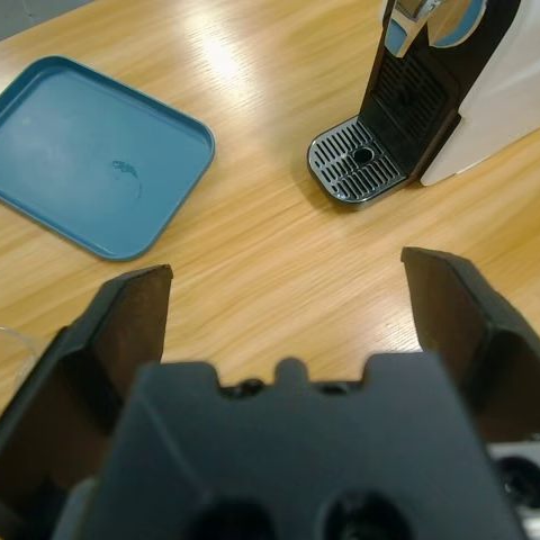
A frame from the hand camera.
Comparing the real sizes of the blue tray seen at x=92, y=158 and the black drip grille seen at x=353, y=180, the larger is the blue tray.
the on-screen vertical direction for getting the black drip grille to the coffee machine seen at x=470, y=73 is up
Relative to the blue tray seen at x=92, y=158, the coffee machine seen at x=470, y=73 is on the right in the image.
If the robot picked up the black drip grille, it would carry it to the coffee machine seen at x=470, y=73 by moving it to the right in the frame.
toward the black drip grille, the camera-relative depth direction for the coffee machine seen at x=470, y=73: farther
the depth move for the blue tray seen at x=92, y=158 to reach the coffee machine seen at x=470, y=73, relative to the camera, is closer
